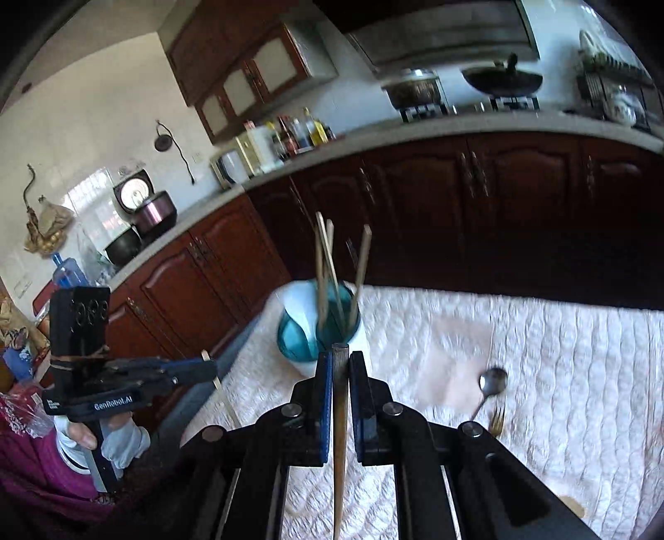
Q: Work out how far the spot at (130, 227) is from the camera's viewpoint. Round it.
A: 41in
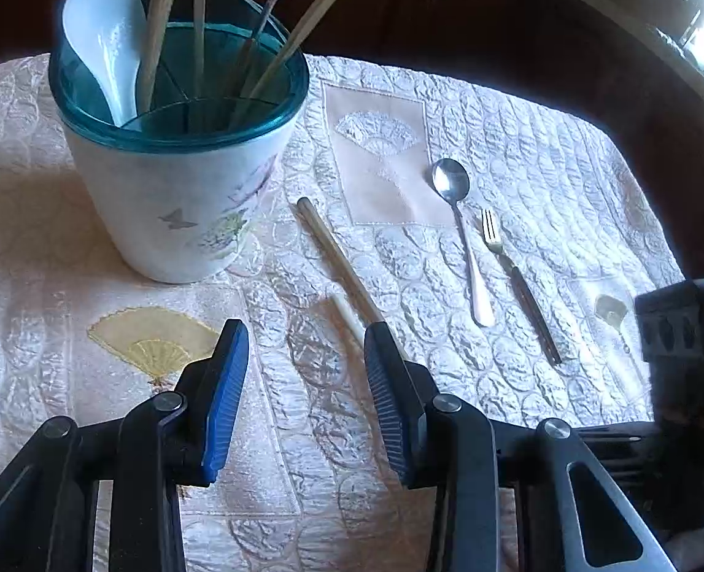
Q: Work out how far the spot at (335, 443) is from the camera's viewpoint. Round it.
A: 7in
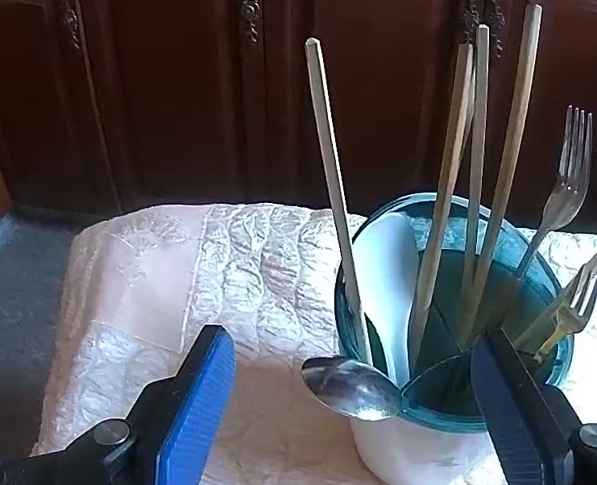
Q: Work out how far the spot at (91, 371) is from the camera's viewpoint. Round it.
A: 12in
